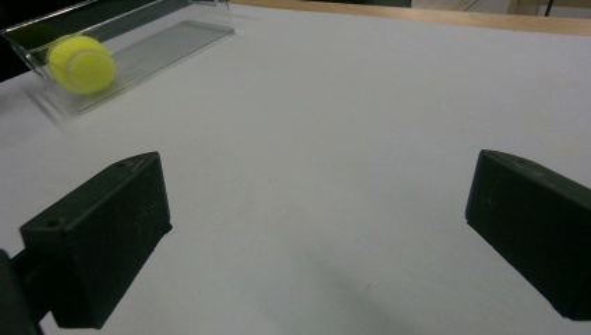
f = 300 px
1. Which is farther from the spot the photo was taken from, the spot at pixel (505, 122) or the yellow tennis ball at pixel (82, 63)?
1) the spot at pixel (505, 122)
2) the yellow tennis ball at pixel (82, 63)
2) the yellow tennis ball at pixel (82, 63)
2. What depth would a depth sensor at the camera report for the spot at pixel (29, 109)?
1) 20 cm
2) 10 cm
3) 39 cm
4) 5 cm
3) 39 cm
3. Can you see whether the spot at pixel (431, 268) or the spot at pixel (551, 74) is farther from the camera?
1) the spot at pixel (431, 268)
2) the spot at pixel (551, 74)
2) the spot at pixel (551, 74)
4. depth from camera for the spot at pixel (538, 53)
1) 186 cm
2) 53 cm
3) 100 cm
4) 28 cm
4) 28 cm
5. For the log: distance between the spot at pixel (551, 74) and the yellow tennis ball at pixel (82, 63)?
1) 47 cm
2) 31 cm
1) 47 cm
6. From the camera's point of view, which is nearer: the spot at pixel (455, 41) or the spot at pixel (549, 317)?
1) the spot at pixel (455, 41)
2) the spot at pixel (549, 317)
2) the spot at pixel (549, 317)
